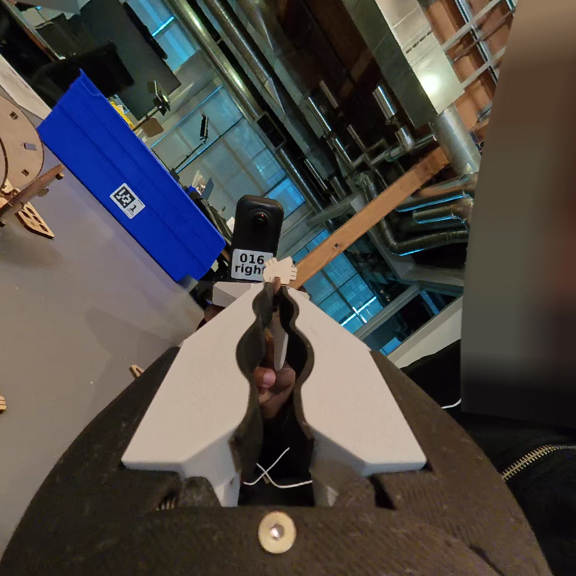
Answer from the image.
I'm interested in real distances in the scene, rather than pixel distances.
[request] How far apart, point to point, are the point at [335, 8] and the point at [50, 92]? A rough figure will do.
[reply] 3.1 m
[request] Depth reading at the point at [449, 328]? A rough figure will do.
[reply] 3.1 m
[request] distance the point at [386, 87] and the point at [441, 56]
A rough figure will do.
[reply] 0.5 m
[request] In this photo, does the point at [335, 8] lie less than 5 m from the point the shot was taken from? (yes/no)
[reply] yes
